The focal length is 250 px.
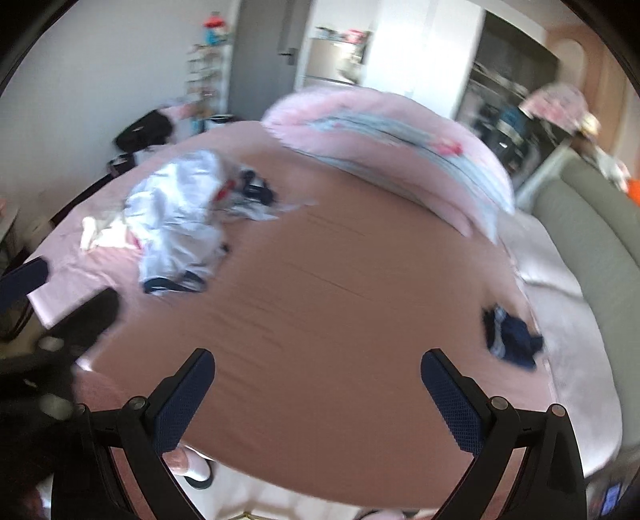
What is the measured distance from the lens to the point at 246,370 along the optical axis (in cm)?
31.1

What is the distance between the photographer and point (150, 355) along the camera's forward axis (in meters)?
0.29

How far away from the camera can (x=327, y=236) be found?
542 mm

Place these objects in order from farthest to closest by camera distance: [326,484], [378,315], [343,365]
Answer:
[378,315]
[343,365]
[326,484]

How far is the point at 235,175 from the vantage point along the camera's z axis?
0.50m

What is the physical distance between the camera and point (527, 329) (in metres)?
0.42

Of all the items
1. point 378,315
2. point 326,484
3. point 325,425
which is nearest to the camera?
point 326,484

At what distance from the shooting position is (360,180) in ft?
2.60

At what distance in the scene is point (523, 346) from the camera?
15.36 inches

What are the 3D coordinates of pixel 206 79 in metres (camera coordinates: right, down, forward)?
(-1.080, -1.888, 1.594)

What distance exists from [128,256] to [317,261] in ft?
1.32

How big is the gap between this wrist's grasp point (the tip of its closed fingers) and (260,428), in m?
0.22

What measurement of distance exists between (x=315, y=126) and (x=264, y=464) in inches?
34.57

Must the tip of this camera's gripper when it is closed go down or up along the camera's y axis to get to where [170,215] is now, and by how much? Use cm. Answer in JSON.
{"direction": "up", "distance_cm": 15.0}

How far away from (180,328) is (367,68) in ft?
6.48

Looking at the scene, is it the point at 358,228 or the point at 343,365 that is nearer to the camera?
the point at 343,365

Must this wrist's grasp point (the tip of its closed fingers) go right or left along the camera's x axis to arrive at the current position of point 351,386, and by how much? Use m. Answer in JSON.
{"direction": "right", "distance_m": 0.044}

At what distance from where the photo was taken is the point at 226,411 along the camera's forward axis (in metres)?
0.27

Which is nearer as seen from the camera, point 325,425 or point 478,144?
point 325,425

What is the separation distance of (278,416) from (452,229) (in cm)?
72.1

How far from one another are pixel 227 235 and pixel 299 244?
0.15m

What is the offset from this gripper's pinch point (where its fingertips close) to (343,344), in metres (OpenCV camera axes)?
(0.035, 0.067, 0.239)

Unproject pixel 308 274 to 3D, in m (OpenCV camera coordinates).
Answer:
(-0.021, -0.004, 0.453)

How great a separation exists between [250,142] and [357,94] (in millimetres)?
502

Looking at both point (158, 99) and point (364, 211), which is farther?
point (158, 99)

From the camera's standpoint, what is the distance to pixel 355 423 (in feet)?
0.94

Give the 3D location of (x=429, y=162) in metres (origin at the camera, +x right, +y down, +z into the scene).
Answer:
(0.342, -0.356, 0.649)
